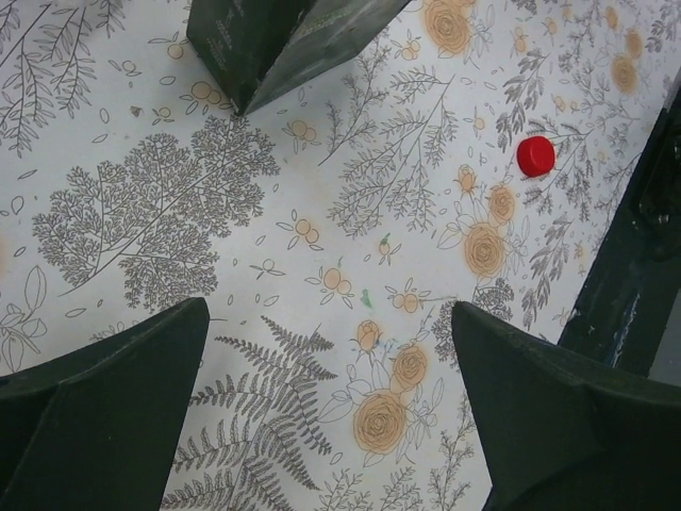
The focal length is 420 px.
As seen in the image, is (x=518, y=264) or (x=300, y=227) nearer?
(x=300, y=227)

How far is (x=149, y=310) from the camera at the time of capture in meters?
0.22

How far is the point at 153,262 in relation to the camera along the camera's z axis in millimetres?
218

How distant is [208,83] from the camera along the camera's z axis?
0.772 feet

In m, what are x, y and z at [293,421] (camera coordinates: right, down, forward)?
(-0.023, 0.095, 0.245)

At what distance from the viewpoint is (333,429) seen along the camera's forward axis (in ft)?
0.84

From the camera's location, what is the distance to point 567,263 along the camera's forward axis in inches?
13.96

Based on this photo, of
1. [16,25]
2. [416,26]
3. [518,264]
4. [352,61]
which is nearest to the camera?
[16,25]

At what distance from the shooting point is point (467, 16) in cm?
32.2

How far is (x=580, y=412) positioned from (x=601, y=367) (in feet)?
0.06

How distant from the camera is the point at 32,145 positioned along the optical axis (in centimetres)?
19.8

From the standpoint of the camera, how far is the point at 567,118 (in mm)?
365

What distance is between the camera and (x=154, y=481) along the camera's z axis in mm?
109

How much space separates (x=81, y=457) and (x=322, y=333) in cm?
18.3

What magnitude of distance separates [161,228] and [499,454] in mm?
188

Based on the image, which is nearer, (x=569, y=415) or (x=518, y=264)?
(x=569, y=415)

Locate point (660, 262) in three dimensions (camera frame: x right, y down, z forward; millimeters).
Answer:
(332, 3, 417)

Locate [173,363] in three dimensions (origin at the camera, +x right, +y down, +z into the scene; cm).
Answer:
(-4.5, 3.0, 11.9)

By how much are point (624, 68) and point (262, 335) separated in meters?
0.43

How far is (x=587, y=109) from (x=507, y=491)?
0.39 m

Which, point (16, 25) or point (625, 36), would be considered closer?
point (16, 25)

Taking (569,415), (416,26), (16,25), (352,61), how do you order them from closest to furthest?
(569,415) → (16,25) → (352,61) → (416,26)

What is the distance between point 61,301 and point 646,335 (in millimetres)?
480
